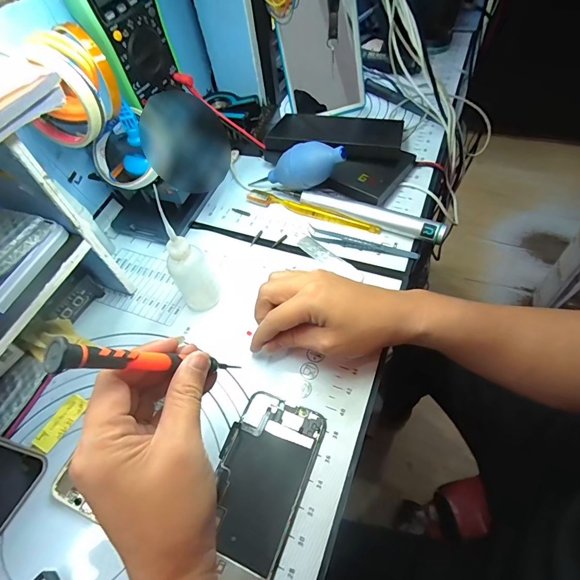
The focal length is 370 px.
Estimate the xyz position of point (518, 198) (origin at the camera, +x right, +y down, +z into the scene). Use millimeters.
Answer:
(874, -351, 1400)

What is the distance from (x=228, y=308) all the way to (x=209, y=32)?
40.4 cm

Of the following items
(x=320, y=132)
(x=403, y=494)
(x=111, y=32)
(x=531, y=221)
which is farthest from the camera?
(x=531, y=221)

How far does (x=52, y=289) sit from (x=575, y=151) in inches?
76.32

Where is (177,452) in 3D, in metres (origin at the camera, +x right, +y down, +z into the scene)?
(-0.060, 0.088, 0.197)

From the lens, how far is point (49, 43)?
0.309 m

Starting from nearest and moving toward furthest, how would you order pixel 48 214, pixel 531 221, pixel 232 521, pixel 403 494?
pixel 232 521, pixel 48 214, pixel 403 494, pixel 531 221

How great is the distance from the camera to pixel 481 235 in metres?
1.333

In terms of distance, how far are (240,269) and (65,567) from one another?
296 millimetres

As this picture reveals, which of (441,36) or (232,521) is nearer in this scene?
(232,521)

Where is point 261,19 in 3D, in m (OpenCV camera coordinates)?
(-0.038, -0.358, 0.484)

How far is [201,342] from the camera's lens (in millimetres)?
369

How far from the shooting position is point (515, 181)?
4.733ft

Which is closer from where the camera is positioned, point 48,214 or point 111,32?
point 48,214

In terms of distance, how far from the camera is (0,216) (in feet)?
0.989

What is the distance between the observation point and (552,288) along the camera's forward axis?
1.003 metres

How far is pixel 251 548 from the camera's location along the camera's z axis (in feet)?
0.877

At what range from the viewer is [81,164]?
0.419m

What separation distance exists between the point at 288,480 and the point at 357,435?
0.067 metres

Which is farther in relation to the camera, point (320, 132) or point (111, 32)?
point (320, 132)

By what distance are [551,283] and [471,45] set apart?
2.178 feet

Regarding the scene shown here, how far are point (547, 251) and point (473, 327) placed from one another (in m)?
1.250

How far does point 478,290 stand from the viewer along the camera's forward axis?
1.226 m
